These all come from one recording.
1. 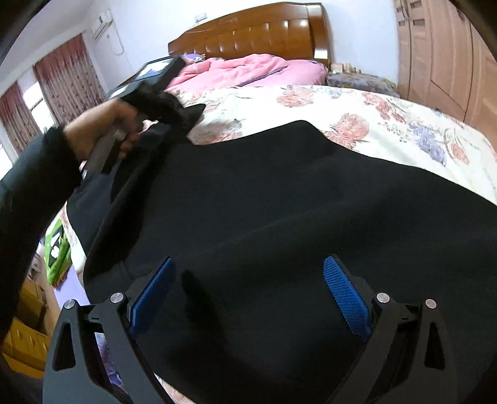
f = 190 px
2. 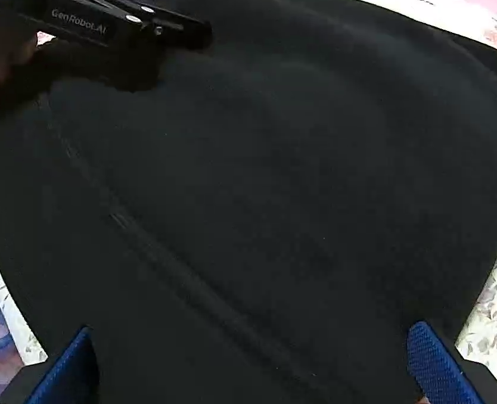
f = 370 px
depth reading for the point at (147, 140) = 14.2 cm.
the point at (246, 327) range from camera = 10.1 cm.
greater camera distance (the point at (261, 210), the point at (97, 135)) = The point at (97, 135).
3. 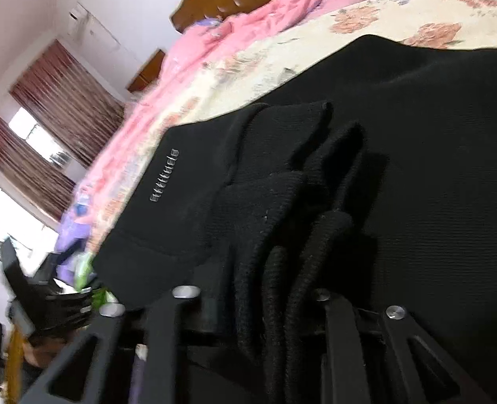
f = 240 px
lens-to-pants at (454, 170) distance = 9.0 cm.
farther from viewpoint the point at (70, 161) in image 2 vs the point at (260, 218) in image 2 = The point at (70, 161) in image 2.
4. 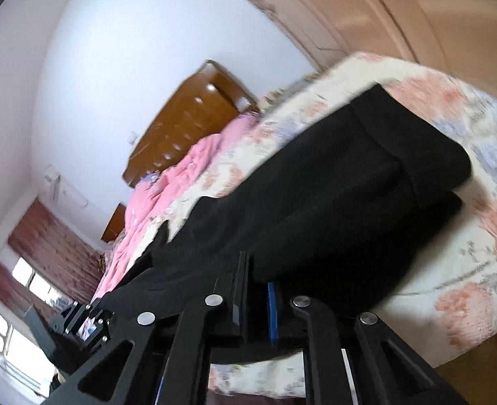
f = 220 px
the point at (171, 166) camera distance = 212.2 cm.
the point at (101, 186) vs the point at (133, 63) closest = The point at (133, 63).
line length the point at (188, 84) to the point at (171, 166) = 85.8 cm.
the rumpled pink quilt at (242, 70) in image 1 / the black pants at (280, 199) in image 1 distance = 112.3 cm.
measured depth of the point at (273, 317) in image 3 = 8.1 cm.
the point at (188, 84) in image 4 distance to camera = 162.0 cm.
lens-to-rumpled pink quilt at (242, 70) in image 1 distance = 93.2 cm.
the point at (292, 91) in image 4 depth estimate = 141.1 cm.
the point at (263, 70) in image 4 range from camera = 154.5 cm.
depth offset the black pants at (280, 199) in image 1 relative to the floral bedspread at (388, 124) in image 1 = -7.1 cm.
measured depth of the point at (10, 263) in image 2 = 13.4 cm.
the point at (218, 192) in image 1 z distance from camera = 18.2 cm.
